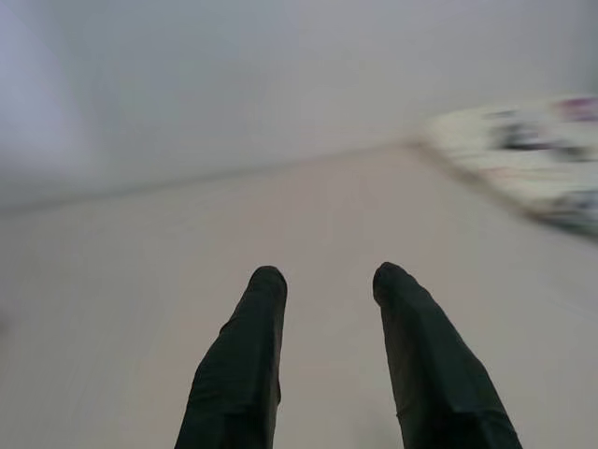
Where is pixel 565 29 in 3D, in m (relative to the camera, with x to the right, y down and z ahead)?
(0.662, -0.491, 0.940)

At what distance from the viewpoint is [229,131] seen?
0.86 metres

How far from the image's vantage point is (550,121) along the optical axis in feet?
3.17

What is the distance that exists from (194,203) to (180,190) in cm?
6.8

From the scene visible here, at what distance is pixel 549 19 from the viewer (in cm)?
90.7

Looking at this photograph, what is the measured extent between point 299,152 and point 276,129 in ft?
0.28

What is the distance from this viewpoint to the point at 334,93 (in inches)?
34.23

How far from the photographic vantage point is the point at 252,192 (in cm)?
84.8

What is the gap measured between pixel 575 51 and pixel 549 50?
89 mm

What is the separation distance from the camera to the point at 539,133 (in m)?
0.93

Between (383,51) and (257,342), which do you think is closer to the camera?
(257,342)

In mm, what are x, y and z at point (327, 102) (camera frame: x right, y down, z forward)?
(59, -284, 876)

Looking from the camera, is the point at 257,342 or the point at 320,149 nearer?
the point at 257,342

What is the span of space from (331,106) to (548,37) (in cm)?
58.3

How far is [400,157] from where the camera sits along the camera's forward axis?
94.3 centimetres

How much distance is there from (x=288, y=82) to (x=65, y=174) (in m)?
0.53

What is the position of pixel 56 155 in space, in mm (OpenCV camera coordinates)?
(-527, -149, 805)

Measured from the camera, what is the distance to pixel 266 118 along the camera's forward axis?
861 millimetres

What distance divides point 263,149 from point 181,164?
19.1 centimetres

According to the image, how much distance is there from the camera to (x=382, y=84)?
2.917 feet
